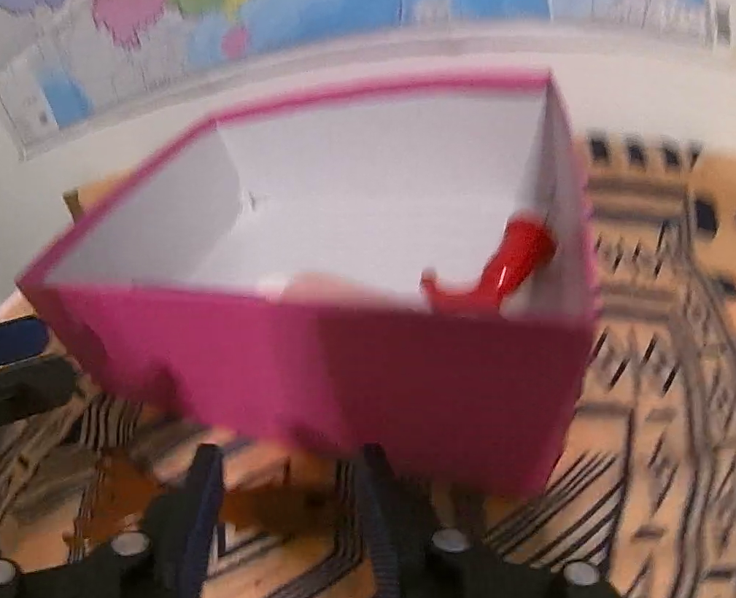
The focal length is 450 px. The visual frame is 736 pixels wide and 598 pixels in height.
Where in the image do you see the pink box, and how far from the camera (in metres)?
(379, 383), 0.149 metres

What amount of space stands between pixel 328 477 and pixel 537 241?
179 mm

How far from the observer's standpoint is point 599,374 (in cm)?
21.5

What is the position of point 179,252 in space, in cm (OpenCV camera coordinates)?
(-15.6, -4.1, 35.2)

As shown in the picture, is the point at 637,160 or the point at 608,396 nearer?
the point at 608,396

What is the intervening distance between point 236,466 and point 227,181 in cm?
28.3

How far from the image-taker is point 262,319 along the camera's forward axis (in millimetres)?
145

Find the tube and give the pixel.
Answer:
[314,285]

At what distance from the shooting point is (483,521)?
0.17 meters

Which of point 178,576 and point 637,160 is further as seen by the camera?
point 637,160

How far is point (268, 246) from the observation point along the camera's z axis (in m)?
0.37

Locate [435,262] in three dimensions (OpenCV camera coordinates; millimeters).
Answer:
(47, -25, 305)

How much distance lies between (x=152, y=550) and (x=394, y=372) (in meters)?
0.09

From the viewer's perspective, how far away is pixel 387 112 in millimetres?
326

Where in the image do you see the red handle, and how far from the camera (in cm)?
(503, 267), 25.7 cm

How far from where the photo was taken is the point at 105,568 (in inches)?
2.23

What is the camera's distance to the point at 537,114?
0.29m

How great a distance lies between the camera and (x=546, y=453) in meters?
0.14

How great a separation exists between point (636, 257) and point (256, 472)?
0.29 meters
